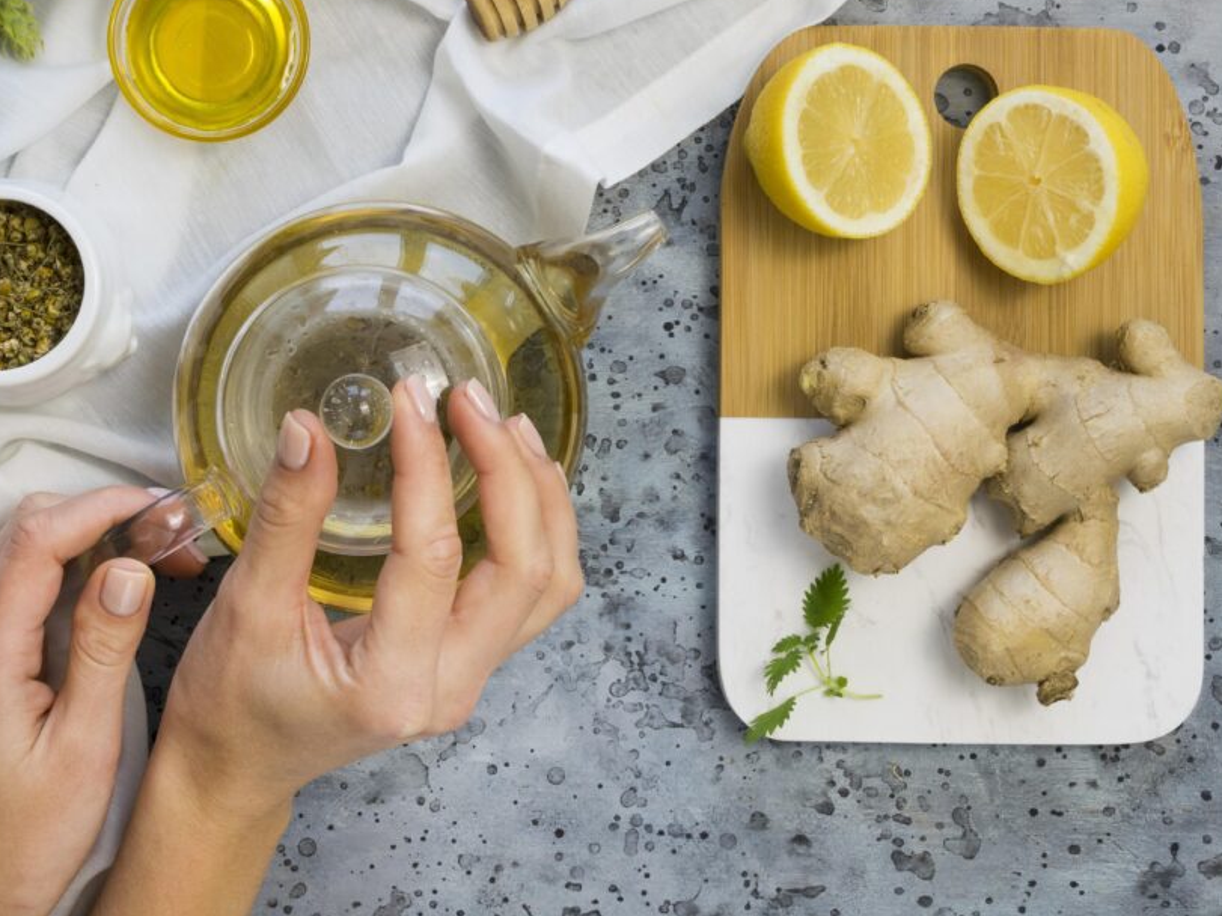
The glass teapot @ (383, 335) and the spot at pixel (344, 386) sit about 20 mm from each other.
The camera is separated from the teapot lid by 610 mm.
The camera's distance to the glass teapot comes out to 619 mm.
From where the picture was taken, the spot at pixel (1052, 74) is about 704 mm away.
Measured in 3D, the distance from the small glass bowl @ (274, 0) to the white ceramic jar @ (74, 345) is 132 mm.
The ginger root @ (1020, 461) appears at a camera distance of 678 mm.
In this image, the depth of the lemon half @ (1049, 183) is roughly 679 mm.
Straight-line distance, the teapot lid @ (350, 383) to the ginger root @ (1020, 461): 219 mm.
